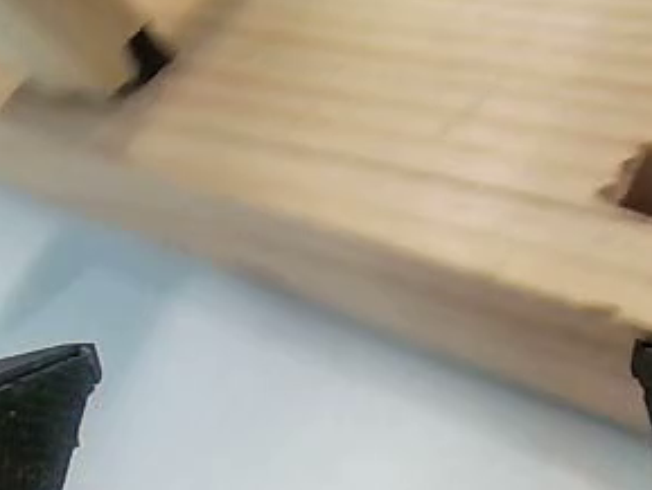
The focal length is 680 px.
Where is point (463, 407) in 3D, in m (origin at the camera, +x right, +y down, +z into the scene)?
(0.025, 0.030, 0.122)

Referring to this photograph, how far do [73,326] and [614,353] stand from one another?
11.4 centimetres

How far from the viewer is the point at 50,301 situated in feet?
0.526

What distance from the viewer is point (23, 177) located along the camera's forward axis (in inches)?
7.02

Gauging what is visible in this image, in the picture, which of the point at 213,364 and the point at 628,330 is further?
the point at 213,364

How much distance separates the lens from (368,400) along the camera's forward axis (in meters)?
0.127

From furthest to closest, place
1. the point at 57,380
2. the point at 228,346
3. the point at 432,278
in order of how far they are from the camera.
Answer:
the point at 228,346 → the point at 432,278 → the point at 57,380

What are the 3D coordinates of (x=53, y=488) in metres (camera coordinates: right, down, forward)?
(-0.035, 0.032, 0.086)

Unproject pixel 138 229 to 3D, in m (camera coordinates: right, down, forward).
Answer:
(-0.045, -0.003, 0.165)

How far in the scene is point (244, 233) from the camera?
0.453 feet

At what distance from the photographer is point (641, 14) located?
0.444 ft

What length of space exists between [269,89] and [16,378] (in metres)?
0.086

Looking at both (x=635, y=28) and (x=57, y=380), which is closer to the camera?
(x=57, y=380)

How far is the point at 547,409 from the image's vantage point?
0.387 feet

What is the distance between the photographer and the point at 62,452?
0.292ft

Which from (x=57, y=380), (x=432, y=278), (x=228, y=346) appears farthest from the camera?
(x=228, y=346)

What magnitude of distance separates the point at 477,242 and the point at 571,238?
0.57 inches

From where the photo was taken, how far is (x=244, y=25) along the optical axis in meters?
0.165

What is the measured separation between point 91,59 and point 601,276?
112 mm

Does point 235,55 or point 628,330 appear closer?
point 628,330

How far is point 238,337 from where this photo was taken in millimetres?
143

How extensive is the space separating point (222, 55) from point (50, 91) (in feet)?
0.135

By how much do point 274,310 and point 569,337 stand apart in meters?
0.063
